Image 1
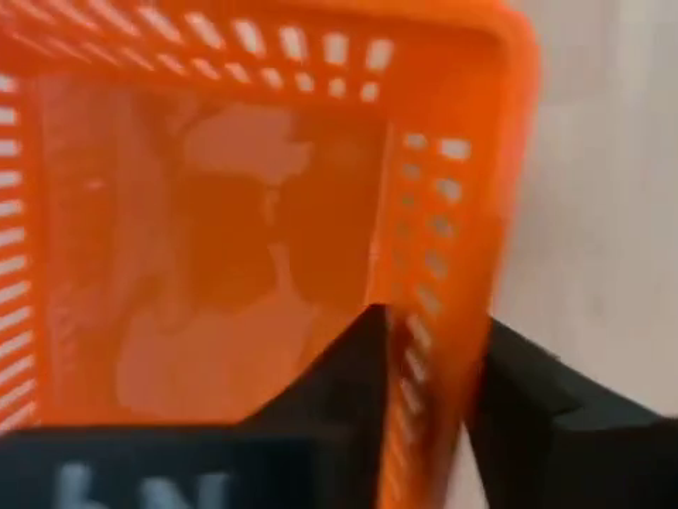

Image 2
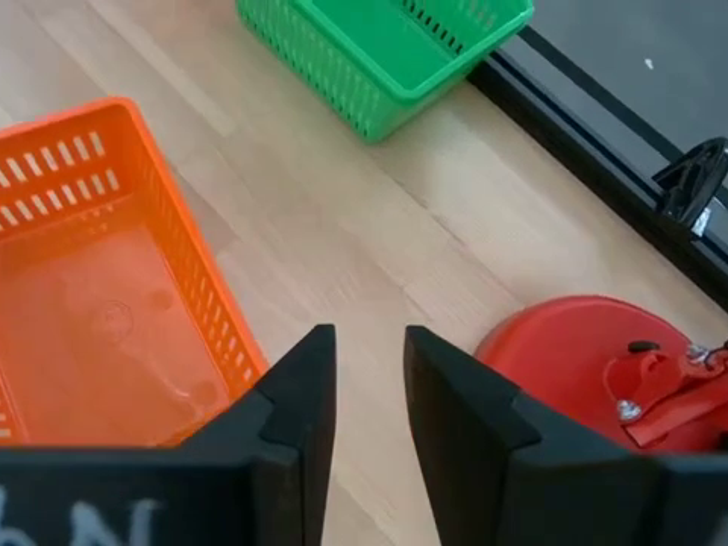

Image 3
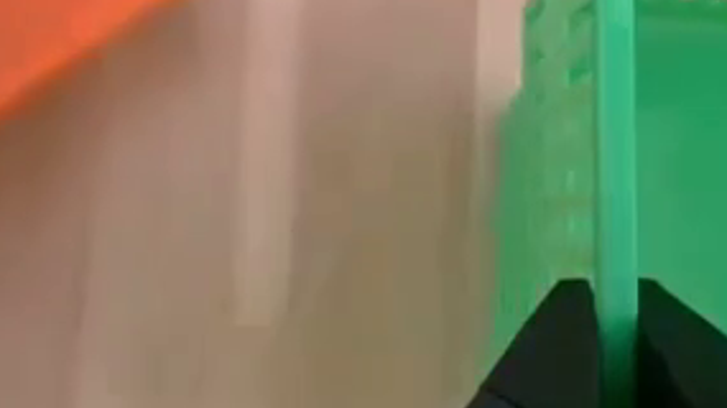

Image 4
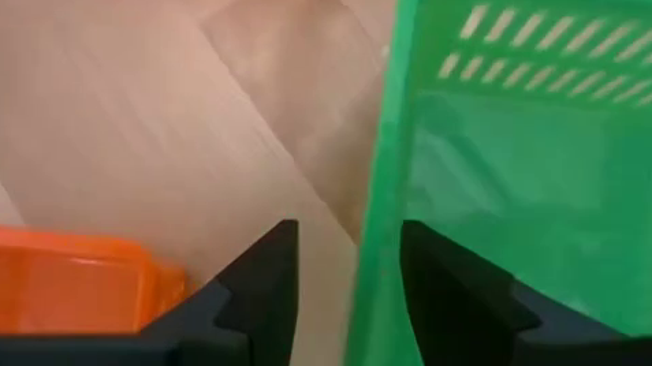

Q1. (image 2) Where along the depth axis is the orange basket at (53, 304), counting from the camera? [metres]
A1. 0.225 metres

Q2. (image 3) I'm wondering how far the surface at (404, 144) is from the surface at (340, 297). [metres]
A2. 0.043 metres

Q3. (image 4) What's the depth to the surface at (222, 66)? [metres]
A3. 0.161 metres

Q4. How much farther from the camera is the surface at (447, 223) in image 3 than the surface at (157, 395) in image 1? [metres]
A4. 0.070 metres

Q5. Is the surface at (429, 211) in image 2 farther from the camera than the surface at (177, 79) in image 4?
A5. Yes

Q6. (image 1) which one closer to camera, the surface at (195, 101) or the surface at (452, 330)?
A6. The surface at (452, 330)

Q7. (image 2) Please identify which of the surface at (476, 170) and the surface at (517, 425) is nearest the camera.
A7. The surface at (517, 425)

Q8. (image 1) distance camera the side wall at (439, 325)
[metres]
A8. 0.088 metres

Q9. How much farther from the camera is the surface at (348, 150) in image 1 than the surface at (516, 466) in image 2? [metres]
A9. 0.065 metres

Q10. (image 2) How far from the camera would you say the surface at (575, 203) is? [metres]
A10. 0.322 metres

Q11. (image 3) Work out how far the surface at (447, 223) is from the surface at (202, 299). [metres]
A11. 0.064 metres

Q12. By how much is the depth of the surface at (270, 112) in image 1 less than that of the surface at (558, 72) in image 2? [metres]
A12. 1.421 metres

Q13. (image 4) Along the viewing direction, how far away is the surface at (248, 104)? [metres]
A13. 0.159 metres

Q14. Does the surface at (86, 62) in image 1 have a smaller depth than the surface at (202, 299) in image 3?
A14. Yes

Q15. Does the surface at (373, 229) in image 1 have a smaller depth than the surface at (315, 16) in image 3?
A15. Yes

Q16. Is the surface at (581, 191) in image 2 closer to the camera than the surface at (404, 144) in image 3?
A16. No

